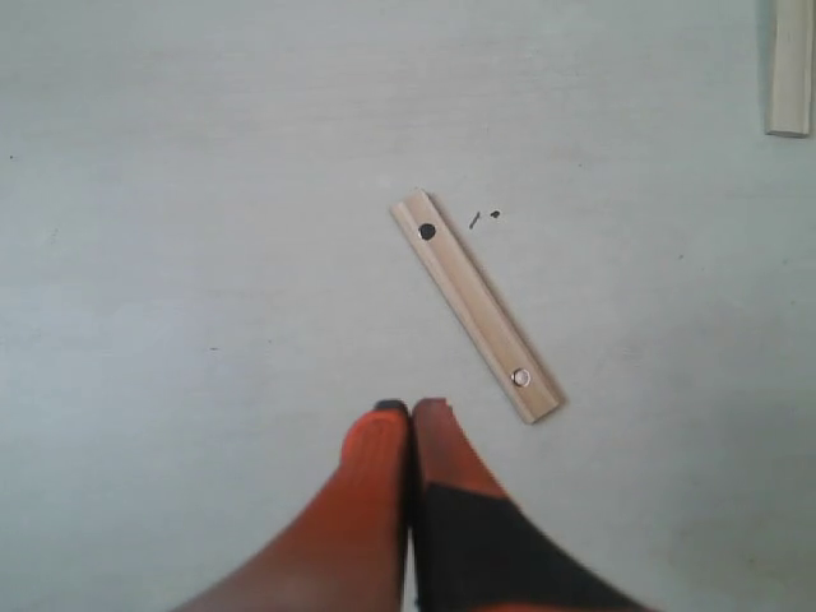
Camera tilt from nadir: 8°
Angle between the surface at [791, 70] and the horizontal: 9°
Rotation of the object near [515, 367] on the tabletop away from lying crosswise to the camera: 58°
